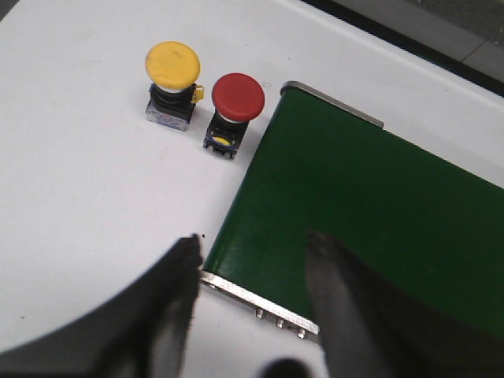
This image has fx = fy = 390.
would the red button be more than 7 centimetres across No
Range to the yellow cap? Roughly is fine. 27 centimetres
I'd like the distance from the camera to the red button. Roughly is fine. 27 centimetres
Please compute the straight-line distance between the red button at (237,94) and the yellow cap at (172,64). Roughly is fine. 5 centimetres
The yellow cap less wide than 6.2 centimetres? Yes
